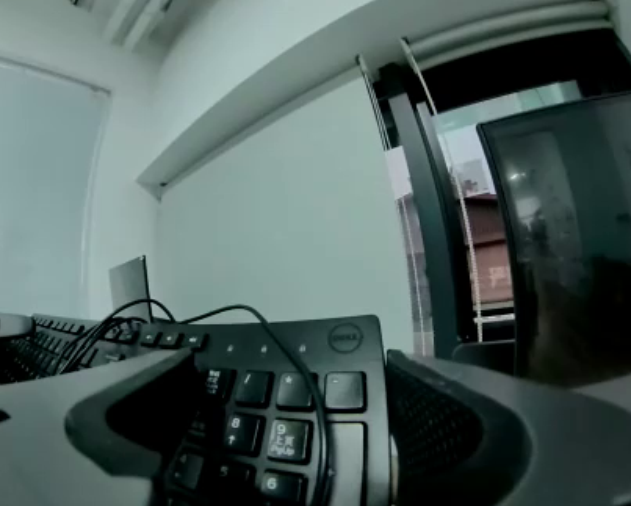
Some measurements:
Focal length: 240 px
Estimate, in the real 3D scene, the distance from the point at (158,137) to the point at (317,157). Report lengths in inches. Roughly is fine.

36 in

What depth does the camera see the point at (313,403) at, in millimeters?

90 mm

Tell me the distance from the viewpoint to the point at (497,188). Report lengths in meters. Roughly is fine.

0.14 m

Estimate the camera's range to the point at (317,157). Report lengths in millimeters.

658 mm

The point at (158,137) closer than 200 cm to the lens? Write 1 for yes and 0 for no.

1

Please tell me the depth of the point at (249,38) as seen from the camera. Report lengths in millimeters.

645 mm

